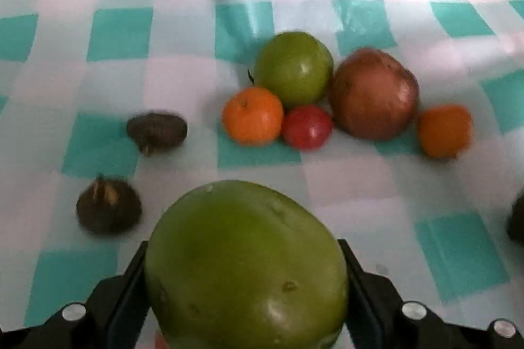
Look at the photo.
### If you average the pixel positions of the brown-red apple near 373,94 and the green apple near 293,70, is the result to the left or right of the green apple near 293,70?
right

### Suppose the green apple near 293,70 is pushed on its left side, camera view. Does it slide toward the brown-red apple near 373,94?
yes

### A gripper starting at the camera moves straight at a fixed speed. Which of the big green fruit near 247,289 or the small tomato near 306,127 takes less time to reach?
the big green fruit

